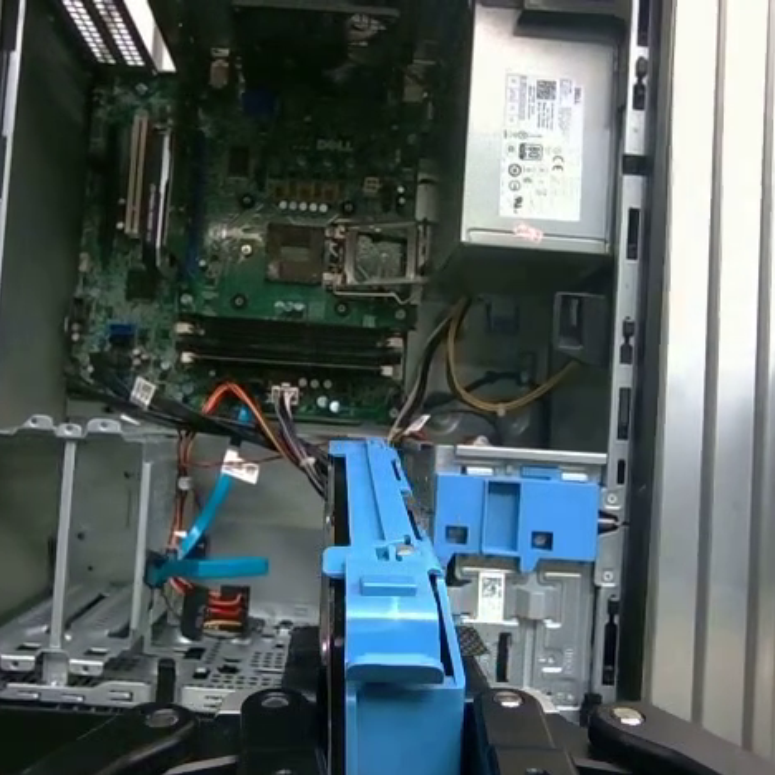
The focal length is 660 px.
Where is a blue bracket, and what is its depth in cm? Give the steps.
Position in the image: (534, 517)
Opposite edges: (434, 519), (596, 519)
Size in the image = 596 - 434 = 162 px
Real size ~ 8.1 cm
Distance = focal length * real size / size in the image = 660 * 8.1 / 162 = 33.0 cm
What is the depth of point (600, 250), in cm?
34.0
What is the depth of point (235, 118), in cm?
48.1
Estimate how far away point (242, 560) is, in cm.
33.4
